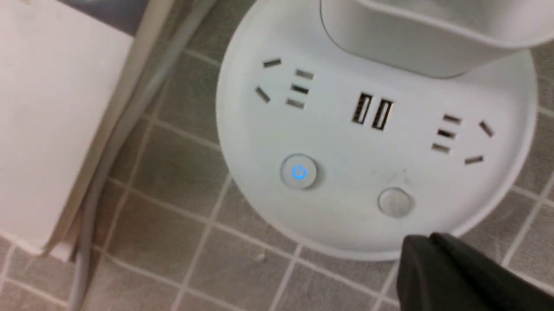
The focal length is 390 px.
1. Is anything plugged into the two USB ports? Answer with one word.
No
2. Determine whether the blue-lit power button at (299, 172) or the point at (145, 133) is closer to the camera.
the blue-lit power button at (299, 172)
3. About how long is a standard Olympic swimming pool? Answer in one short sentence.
An Olympic swimming pool is 50 metres long.
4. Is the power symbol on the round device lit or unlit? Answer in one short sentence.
The power symbol is lit up.
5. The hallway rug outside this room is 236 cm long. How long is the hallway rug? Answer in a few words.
236 cm
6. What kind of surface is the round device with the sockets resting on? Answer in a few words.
A grey tiled surface
